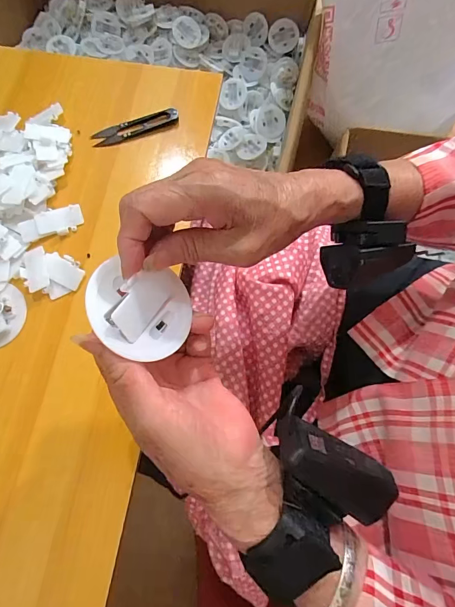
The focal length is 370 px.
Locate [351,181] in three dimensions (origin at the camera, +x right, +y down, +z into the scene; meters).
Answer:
(0.077, -0.079, 0.237)

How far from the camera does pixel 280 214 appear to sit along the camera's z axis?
0.693ft

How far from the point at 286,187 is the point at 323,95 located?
2.277 ft

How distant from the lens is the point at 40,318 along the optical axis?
0.351 meters

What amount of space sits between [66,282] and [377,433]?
0.319 meters

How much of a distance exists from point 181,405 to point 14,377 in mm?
219

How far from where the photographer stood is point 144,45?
0.754 metres

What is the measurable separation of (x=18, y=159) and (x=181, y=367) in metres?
0.297

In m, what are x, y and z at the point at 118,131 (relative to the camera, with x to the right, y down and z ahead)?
(-0.126, -0.200, 0.393)

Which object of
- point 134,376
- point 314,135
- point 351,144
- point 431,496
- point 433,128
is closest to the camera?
point 134,376

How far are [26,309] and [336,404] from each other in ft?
1.038

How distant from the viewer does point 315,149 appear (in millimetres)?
887

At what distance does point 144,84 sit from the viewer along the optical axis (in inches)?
16.00

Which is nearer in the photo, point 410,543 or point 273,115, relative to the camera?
point 410,543

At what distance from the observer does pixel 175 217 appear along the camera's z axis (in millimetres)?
193

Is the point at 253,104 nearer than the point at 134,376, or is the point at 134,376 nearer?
the point at 134,376

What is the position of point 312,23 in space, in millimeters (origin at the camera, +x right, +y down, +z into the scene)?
(167, -559, 702)

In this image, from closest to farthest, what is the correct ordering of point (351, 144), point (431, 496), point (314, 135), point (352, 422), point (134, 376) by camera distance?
point (134, 376), point (431, 496), point (352, 422), point (351, 144), point (314, 135)

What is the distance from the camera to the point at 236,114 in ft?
2.728

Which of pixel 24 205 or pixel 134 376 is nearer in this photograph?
pixel 134 376

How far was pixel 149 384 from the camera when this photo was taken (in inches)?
8.14

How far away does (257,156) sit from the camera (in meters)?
0.792

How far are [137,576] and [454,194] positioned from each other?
2.846 ft
